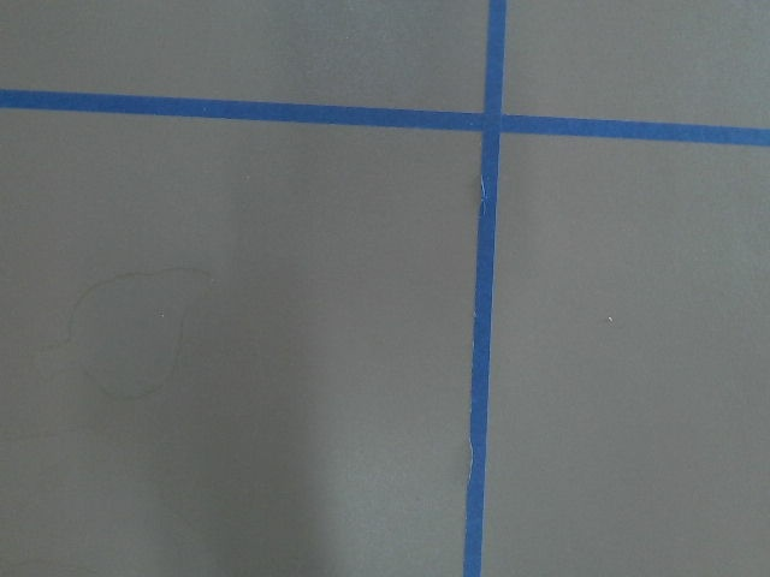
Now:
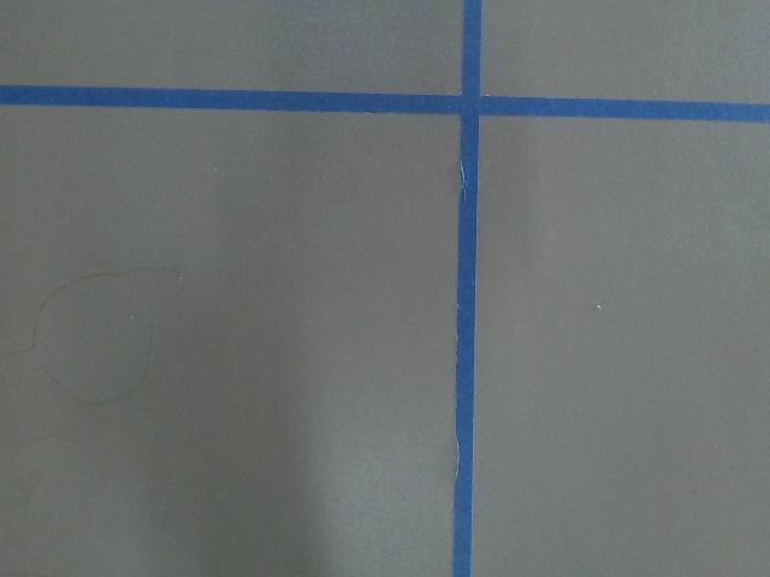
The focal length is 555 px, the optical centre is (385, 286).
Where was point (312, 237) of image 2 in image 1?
[337, 244]
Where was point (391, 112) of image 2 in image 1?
[416, 127]
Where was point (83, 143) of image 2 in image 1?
[122, 148]
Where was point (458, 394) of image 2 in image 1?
[473, 399]
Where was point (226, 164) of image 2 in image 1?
[258, 172]
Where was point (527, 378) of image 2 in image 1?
[540, 385]
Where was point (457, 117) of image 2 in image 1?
[479, 133]
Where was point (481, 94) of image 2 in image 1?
[503, 112]
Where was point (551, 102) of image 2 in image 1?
[569, 122]
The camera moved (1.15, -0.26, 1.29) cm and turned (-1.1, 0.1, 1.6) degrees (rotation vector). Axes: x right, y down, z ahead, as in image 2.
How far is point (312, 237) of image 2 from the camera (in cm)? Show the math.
Same point in image 1: (337, 244)
Lens distortion: small
Without the rotation = (337, 244) rotated by (1.1, -0.1, -1.6) degrees = (335, 235)
Shift in x = 335 − 312 = 23 px
Pixels from centre = 335 − 385 = -50 px
Depth = (focal length × move right − pixels from centre × move ahead) ÷ shift = (555 × 1.15 − (-50) × 1.29) ÷ 23 = (638.25 − (-64.5)) ÷ 23 = 702.75 ÷ 23 = 30.6 cm
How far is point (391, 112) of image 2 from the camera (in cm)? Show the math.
Same point in image 1: (416, 127)
Lens distortion: small
Without the rotation = (416, 127) rotated by (1.1, -0.1, -1.6) degrees = (411, 115)
Shift in x = 411 − 391 = 20 px
Pixels from centre = 411 − 385 = 26 px
Depth = (focal length × move right − pixels from centre × move ahead) ÷ shift = (555 × 1.15 − 26 × 1.29) ÷ 20 = (638.25 − 33.54) ÷ 20 = 604.71 ÷ 20 = 30.2 cm
